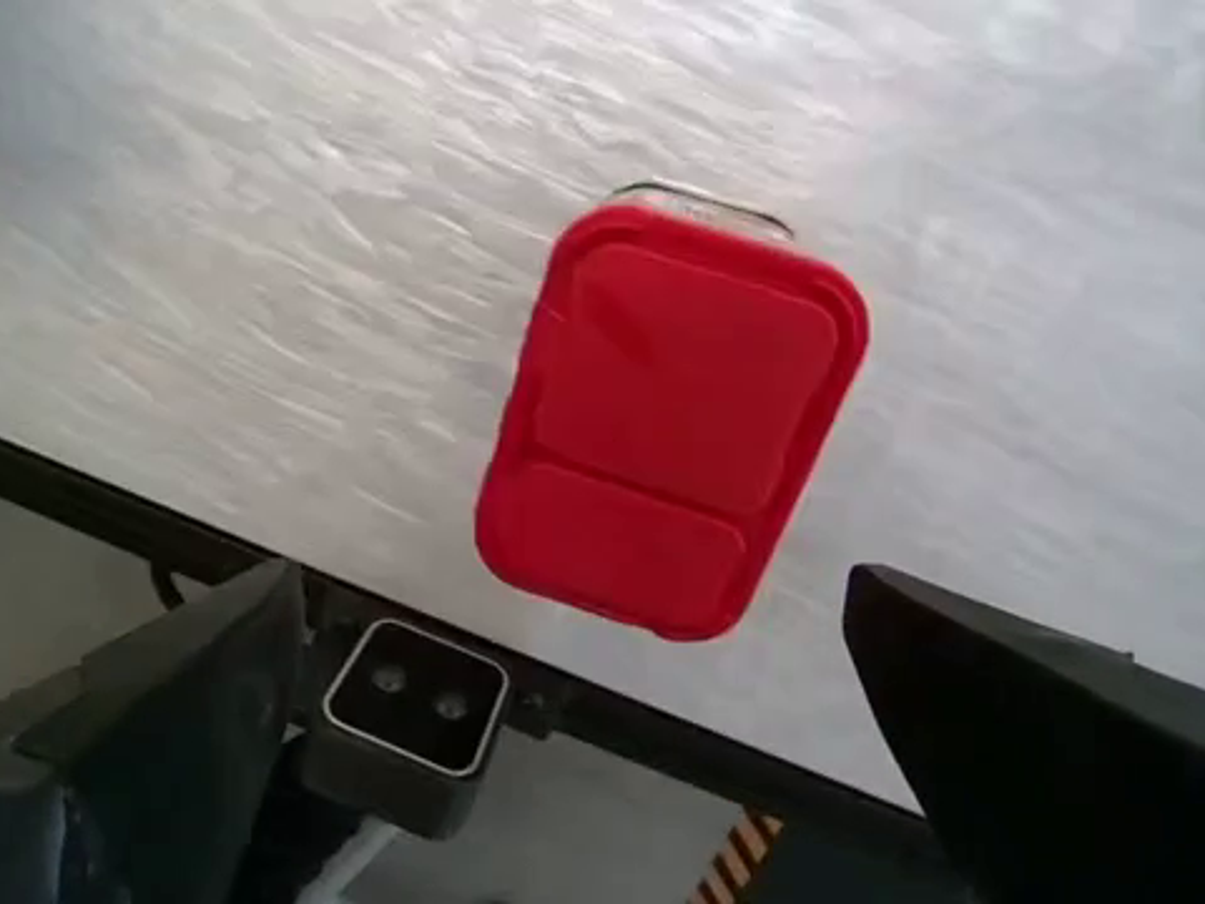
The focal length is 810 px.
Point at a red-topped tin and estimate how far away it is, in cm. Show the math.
Pixel: (696, 335)
Opposite edges: (521, 361), (814, 459)
Span in pixels = √((814 - 521)² + (459 - 361)²) = 309 px
Real span ≈ 4.7 cm
Depth = focal length · real span / span in pixels = 810 · 4.7 / 309 = 12.3 cm
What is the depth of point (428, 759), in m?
0.20
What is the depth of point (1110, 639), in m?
0.20
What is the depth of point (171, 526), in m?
0.24
